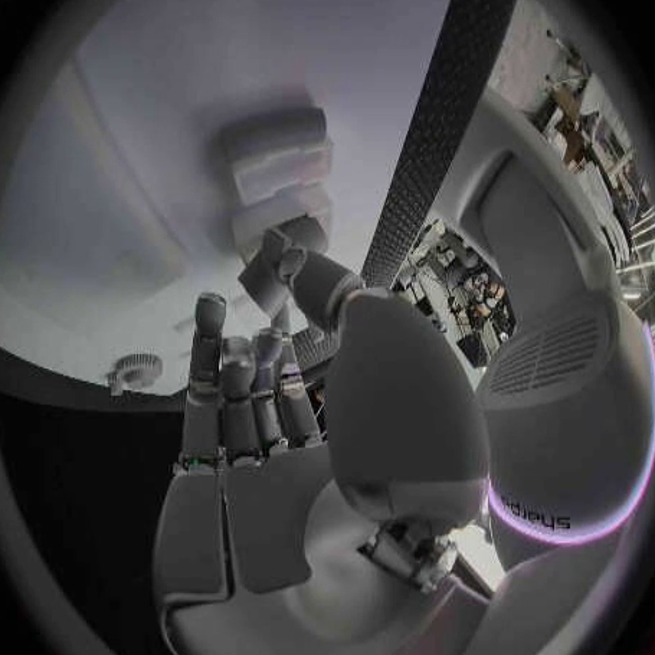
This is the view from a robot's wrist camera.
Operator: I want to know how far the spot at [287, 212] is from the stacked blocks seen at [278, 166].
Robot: approx. 3.1 centimeters
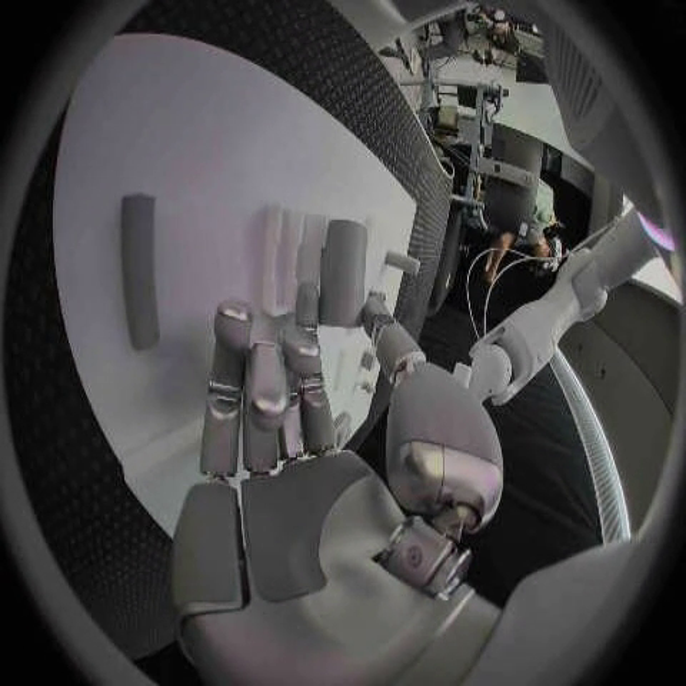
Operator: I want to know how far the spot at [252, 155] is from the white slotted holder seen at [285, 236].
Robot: approx. 4.3 centimeters
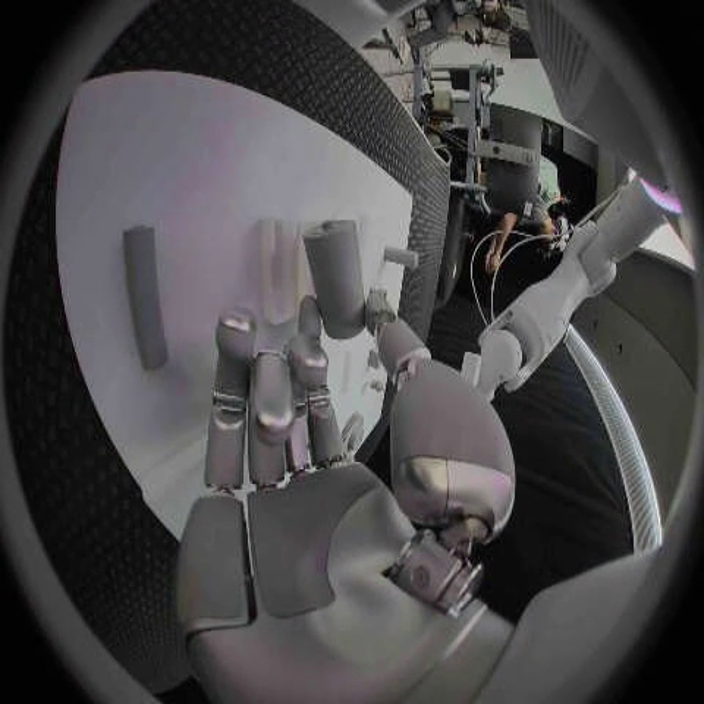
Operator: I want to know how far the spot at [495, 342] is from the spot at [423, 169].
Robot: approx. 28.8 centimeters
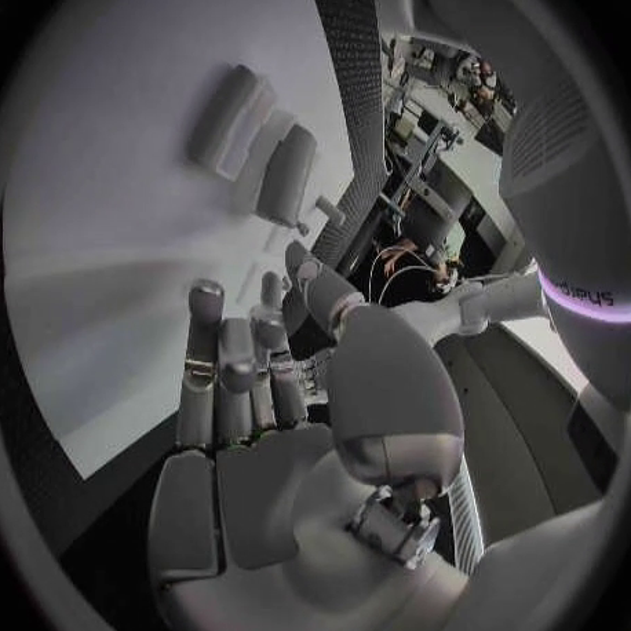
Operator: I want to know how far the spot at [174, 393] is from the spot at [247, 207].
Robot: approx. 20.7 centimeters
